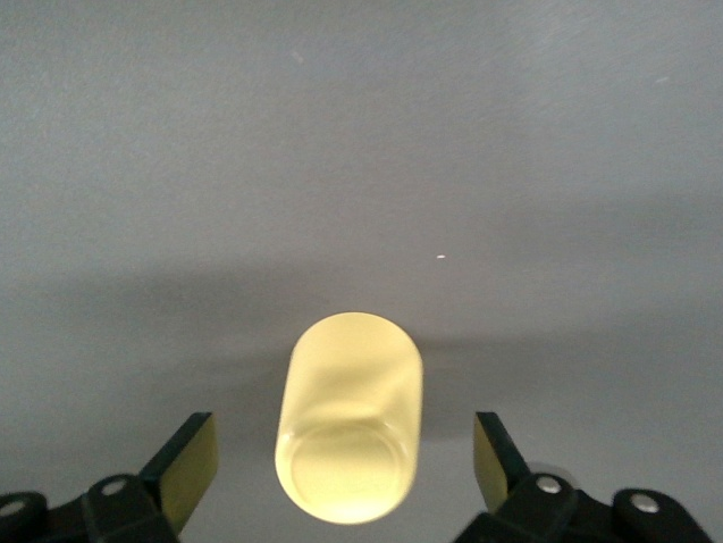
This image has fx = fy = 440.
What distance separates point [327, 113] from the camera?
22.3 centimeters

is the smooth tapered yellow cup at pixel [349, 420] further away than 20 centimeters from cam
no

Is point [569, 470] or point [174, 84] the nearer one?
point [174, 84]

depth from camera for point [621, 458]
26.9 centimeters

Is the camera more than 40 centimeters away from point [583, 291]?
no

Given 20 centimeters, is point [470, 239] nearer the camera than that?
no

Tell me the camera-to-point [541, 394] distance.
25.9 centimeters

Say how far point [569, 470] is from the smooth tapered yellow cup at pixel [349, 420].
18.2 centimeters

